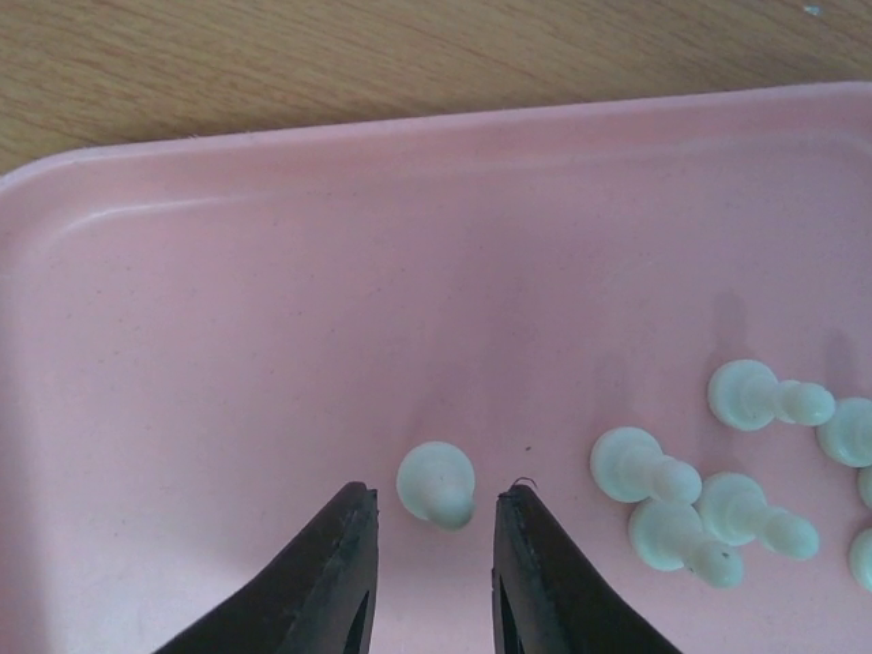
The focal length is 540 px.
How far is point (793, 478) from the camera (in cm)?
12.3
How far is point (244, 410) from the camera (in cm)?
10.7
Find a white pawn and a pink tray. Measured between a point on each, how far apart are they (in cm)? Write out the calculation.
White pawn: at (745, 394), depth ≈ 11.5 cm
Pink tray: at (243, 316), depth ≈ 10.7 cm
Difference across the image ≈ 10.7 cm
Depth difference = 11.5 - 10.7 = 0.8 cm
Total distance = √(difference across the image² + depth difference²) = √(10.7² + 0.8²) = 10.7 cm
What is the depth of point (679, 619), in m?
0.12
